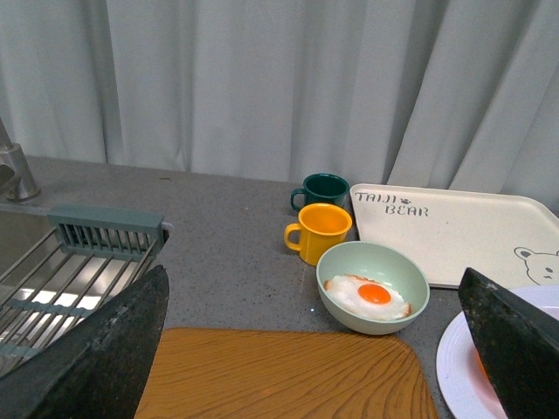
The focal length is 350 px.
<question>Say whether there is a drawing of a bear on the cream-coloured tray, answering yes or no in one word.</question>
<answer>Yes</answer>
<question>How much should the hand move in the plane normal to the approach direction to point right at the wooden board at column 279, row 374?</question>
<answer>0.008 metres to the left, 0.250 metres down.</answer>
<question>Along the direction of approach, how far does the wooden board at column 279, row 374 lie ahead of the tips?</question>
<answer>Approx. 0.148 metres.</answer>
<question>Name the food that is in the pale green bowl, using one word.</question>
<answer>Egg</answer>
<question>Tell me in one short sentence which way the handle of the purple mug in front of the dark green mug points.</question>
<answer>The mug in front of the dark green one is yellow, not purple, and its handle points left.</answer>
